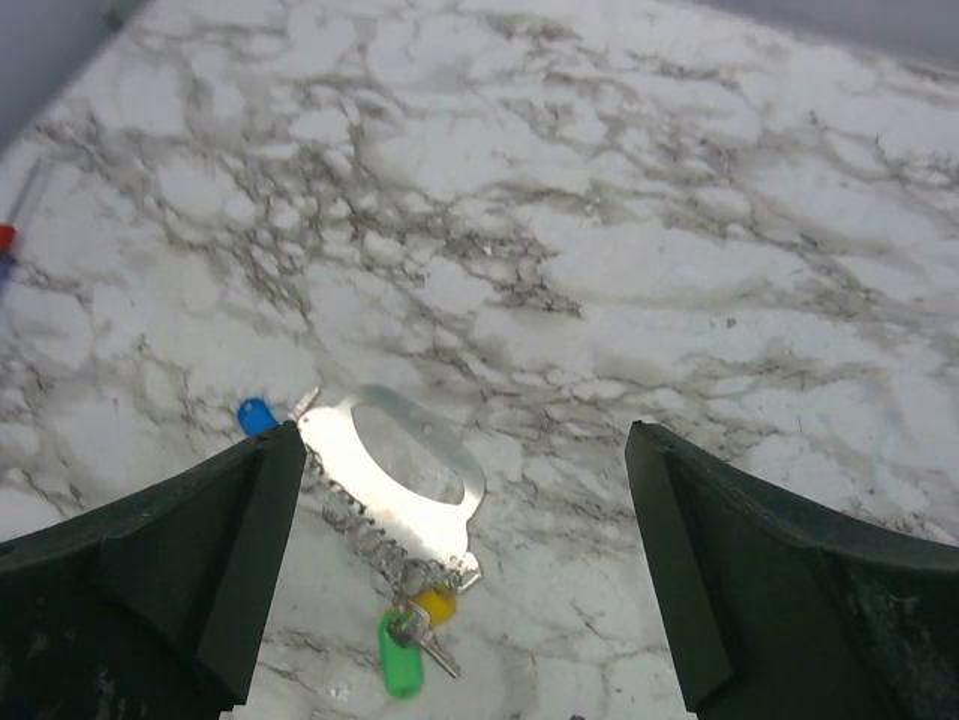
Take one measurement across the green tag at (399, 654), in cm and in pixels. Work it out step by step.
Real span ≈ 2.3 cm
Opposite edges: (381, 656), (420, 652)
Span in pixels = √((420 − 381)² + (656 − 652)²) = 39 px
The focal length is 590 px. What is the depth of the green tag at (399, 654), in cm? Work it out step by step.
Distance from the camera = focal length × real span / span in pixels = 590 × 2.3 / 39 = 34.8 cm
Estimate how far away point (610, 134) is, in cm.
48.4
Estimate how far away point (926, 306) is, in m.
0.405
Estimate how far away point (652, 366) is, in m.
0.408
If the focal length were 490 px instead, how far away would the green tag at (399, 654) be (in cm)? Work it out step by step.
Distance from the camera = focal length × real span / span in pixels = 490 × 2.3 / 39 = 28.9 cm
